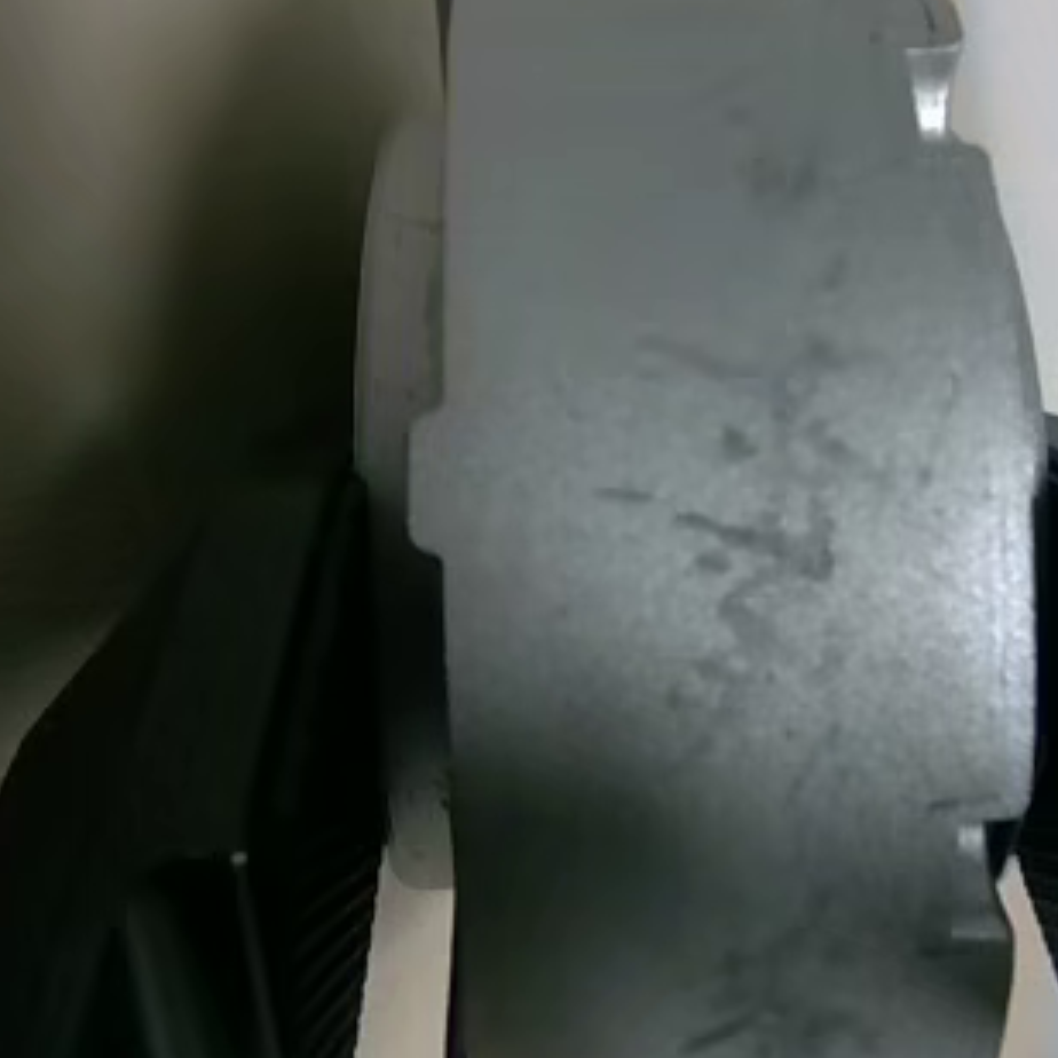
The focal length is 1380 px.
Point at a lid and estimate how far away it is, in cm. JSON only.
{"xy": [719, 534], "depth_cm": 6.8}
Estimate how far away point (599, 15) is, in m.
0.080
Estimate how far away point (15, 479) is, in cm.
9.0
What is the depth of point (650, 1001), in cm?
6.8
